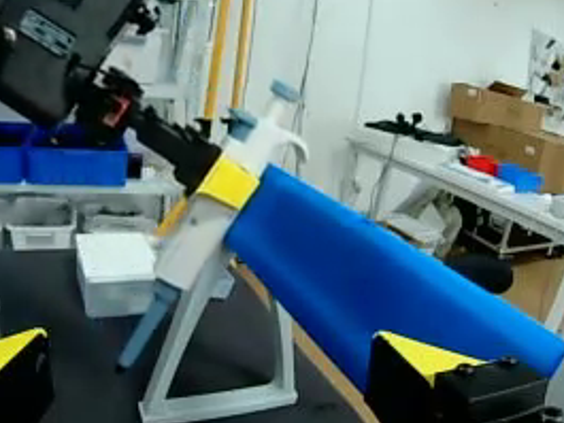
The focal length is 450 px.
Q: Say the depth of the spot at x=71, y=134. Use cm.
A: 198.5
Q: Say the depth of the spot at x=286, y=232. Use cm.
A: 28.0
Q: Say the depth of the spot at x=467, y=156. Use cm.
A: 212.9
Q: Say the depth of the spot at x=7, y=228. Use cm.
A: 166.5
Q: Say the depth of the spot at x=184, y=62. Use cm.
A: 207.1
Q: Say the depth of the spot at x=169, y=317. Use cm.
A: 57.2
